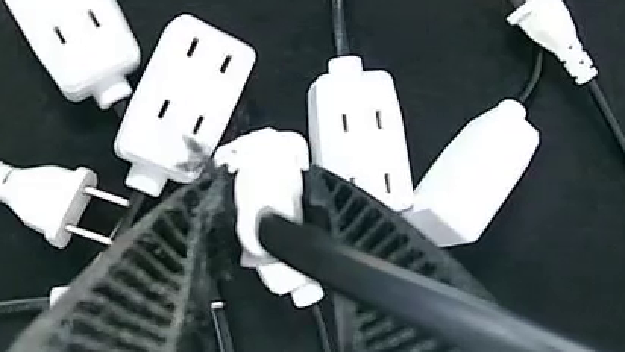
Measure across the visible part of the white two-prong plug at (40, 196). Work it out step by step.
Real size ~ 2.0 cm
Opposite edges: (24, 222), (60, 167)
Size in pixels = sqrt((60 - 24)**2 + (222 - 167)**2) = 66 px
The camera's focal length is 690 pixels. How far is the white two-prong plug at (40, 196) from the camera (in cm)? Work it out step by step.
Depth = focal length * real size / size in pixels = 690 * 2.0 / 66 = 20.9 cm
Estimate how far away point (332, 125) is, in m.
0.225
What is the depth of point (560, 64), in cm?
27.2
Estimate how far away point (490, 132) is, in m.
0.238
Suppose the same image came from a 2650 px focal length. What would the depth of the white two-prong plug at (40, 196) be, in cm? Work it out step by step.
Depth = focal length * real size / size in pixels = 2650 * 2.0 / 66 = 80.3 cm
